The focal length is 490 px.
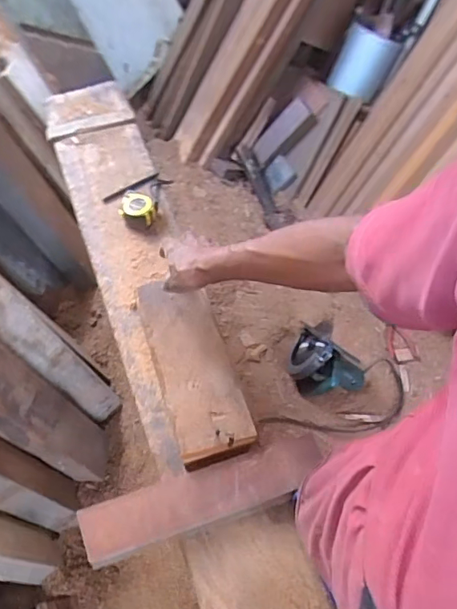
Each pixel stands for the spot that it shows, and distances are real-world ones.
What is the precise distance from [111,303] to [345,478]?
1.670ft

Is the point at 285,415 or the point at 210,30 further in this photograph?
the point at 210,30

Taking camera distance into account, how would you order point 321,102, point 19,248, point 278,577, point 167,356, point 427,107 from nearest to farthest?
point 278,577 → point 167,356 → point 19,248 → point 427,107 → point 321,102

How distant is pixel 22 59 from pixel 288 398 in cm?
118.9

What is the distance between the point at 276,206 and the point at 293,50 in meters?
0.61

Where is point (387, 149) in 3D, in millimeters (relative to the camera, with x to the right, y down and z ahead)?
(469, -455, 1638)

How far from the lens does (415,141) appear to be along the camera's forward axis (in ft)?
5.14

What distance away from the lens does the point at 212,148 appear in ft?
5.87

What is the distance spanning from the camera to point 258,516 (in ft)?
2.27

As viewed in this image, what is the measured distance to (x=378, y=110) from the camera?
64.64 inches

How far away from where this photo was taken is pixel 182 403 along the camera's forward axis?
71.9 cm

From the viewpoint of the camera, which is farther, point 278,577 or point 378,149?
point 378,149

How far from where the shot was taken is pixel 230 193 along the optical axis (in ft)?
5.86

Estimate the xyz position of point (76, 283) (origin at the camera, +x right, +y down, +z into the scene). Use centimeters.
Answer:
(-45.9, -5.8, 143.3)

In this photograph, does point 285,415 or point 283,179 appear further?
point 283,179

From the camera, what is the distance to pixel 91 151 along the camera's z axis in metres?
1.06

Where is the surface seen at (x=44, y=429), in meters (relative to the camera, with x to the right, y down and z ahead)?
(-0.380, 0.259, 0.938)

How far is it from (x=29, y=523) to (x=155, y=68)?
153.6 cm

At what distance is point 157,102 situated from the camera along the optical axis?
1904 mm

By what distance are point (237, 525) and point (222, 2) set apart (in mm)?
1641

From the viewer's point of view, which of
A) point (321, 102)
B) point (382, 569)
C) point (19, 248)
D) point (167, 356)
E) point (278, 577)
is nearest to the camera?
point (382, 569)

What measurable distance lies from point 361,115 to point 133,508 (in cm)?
154.1

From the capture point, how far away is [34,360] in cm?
98.7
